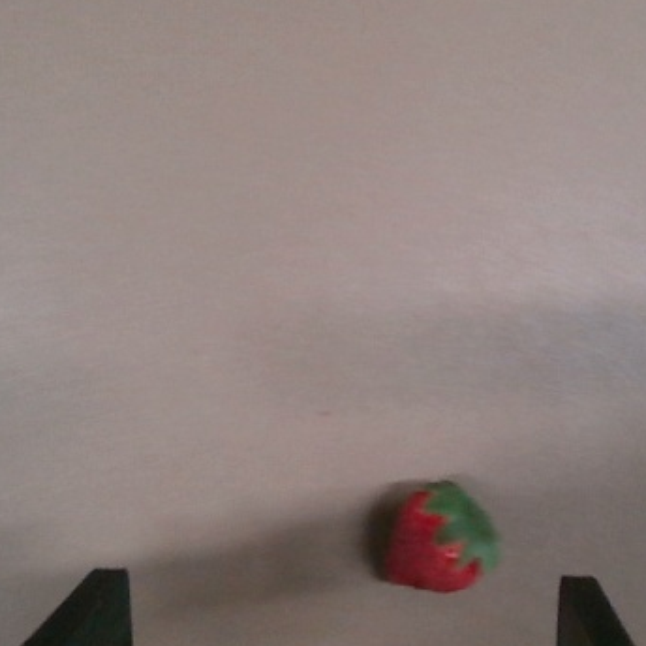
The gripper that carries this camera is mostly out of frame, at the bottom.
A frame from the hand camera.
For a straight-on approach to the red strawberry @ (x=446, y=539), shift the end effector 0.026 m right and 0.001 m up.
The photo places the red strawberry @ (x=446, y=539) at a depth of 0.210 m.
